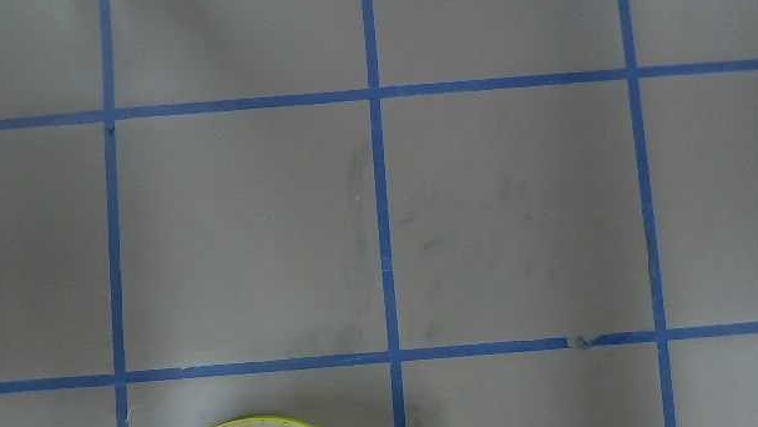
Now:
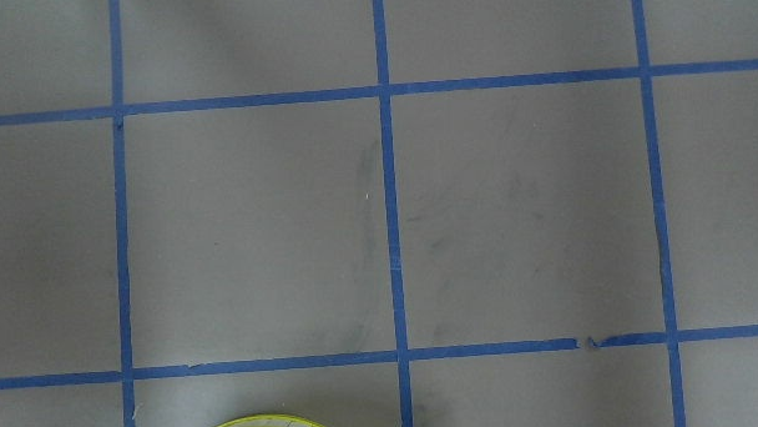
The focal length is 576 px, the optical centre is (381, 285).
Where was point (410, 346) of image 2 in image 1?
[402, 347]
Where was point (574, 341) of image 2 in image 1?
[564, 341]
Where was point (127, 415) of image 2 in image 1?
[120, 418]
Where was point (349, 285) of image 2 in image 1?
[341, 287]
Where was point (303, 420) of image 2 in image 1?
[295, 421]
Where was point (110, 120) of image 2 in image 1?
[101, 124]
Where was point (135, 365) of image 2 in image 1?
[127, 368]
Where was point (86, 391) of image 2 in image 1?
[79, 395]
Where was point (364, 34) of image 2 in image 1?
[354, 37]
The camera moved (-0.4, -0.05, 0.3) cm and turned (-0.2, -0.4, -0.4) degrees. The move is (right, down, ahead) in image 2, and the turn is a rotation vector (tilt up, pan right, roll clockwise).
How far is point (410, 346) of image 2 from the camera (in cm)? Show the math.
Match in image 1: (402, 347)
Lens distortion: small
Without the rotation = (402, 347) rotated by (0.2, 0.4, 0.4) degrees = (406, 345)
Parallax in x = 406 - 410 = -4 px, too small to triangulate
Estimated depth ≈ 51.2 cm
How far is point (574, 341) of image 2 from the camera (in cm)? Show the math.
Match in image 1: (564, 341)
Lens distortion: small
Without the rotation = (564, 341) rotated by (0.2, 0.4, 0.4) degrees = (568, 340)
Parallax in x = 568 - 574 = -6 px, too small to triangulate
Estimated depth ≈ 51.0 cm
